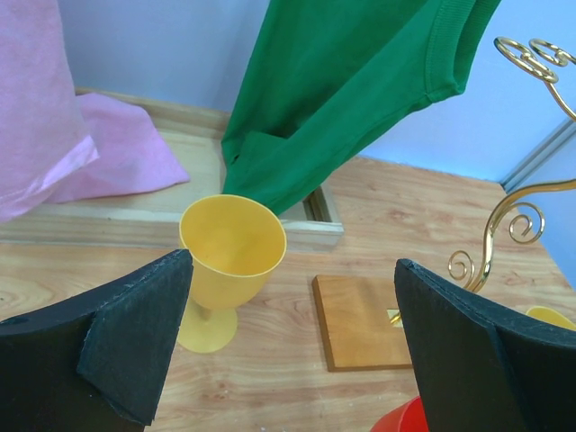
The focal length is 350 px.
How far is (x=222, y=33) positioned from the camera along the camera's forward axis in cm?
52.0

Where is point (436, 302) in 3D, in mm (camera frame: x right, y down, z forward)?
(43, 25, 106)

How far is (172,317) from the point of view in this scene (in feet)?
0.427

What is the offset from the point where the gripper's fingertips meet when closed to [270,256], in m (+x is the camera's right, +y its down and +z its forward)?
(-0.019, 0.014, 0.159)

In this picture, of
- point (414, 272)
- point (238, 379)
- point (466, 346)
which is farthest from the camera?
point (238, 379)

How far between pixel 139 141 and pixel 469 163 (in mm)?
708

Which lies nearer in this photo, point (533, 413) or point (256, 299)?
point (533, 413)

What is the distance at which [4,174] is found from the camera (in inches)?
8.88

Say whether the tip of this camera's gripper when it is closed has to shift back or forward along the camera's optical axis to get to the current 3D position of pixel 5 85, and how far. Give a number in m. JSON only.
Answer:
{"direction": "forward", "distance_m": 0.048}

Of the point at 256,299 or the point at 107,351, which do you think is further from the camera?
the point at 256,299

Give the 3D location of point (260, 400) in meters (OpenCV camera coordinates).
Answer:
(-0.034, 0.188, 0.361)

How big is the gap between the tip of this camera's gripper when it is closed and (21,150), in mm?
203

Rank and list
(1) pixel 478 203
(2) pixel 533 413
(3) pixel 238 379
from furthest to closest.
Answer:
(1) pixel 478 203, (3) pixel 238 379, (2) pixel 533 413

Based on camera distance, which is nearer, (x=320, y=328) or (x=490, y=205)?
(x=320, y=328)

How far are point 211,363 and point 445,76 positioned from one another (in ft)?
1.174

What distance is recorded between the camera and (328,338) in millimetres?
414

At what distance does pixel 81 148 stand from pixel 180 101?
13.49 inches

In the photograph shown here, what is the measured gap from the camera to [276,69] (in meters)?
0.482

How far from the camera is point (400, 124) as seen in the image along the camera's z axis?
0.704m

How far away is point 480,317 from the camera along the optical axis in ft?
0.279

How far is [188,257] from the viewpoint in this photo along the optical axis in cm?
15.0

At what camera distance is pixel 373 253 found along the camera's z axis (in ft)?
1.821

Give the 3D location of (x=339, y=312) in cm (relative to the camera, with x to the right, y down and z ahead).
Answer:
(5.8, 11.7, 43.9)

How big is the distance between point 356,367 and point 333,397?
0.043 metres

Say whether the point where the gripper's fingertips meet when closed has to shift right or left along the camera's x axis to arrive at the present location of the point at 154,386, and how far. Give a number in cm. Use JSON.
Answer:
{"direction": "left", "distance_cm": 4.5}

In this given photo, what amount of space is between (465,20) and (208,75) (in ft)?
1.328

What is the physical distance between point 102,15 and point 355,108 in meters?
0.389
